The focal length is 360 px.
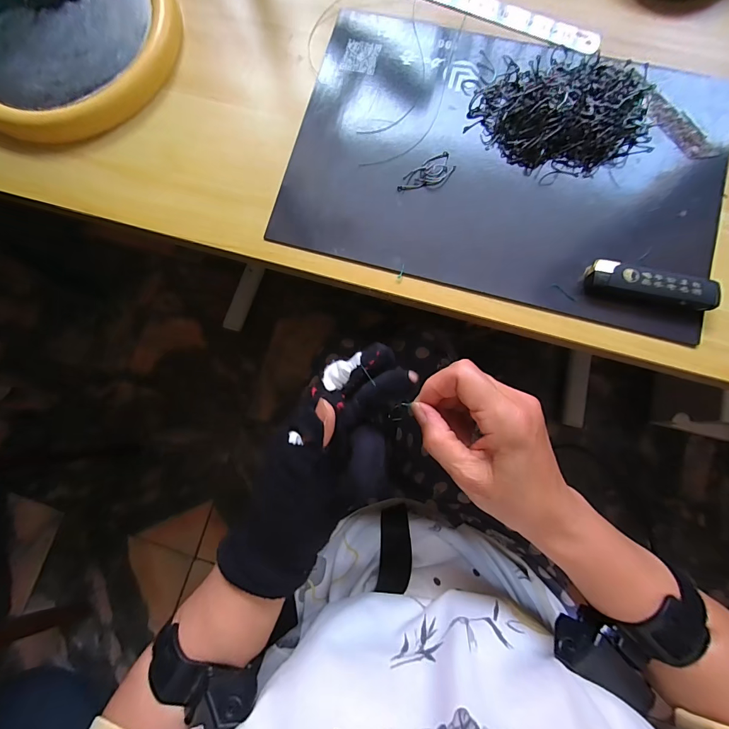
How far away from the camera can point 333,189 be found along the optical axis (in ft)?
0.885

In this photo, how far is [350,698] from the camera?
0.713 ft

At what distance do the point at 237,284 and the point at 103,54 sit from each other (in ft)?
2.706

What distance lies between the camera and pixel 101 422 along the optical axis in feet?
3.541

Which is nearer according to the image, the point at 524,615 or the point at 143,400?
the point at 524,615

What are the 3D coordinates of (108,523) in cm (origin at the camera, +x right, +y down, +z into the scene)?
(-70.9, 44.0, 101.0)

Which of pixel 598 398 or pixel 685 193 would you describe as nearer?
pixel 685 193

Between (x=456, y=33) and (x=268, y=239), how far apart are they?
0.713 feet

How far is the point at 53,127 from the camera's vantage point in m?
0.268

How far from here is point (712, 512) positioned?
3.248 feet

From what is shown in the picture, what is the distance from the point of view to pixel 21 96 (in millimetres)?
279

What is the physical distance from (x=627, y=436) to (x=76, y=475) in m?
1.562

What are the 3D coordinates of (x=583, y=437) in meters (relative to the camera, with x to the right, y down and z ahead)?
(0.614, 0.204, 1.021)

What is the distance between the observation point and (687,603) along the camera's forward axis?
0.240 m

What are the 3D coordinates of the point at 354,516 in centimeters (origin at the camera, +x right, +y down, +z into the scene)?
(-1.3, 19.3, 46.1)

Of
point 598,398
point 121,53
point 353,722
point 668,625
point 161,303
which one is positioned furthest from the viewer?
point 161,303

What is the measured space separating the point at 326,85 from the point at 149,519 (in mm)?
1134

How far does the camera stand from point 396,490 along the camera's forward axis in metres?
0.516

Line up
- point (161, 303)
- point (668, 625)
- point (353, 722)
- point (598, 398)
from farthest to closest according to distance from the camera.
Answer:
point (161, 303), point (598, 398), point (668, 625), point (353, 722)

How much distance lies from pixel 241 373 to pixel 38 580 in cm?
78.5

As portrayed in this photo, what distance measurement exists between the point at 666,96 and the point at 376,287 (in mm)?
253

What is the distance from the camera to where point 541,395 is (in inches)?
41.06

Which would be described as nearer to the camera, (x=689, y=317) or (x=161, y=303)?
(x=689, y=317)
